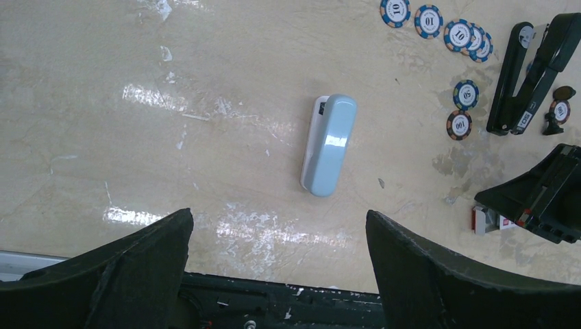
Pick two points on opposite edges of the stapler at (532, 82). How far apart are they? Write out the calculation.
Real span ≈ 13.7 cm
Edge pixels: (519, 133), (548, 24)
Apparent span = √((548 - 519)² + (133 - 24)²) = 113 px
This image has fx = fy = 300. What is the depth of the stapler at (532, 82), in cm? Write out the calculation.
Depth = focal length × real span / apparent span = 300 × 13.7 / 113 = 36.4 cm
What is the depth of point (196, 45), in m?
0.288
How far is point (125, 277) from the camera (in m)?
0.086
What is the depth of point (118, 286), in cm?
8.3
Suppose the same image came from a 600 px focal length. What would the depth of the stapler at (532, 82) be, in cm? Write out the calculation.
Depth = focal length × real span / apparent span = 600 × 13.7 / 113 = 72.7 cm
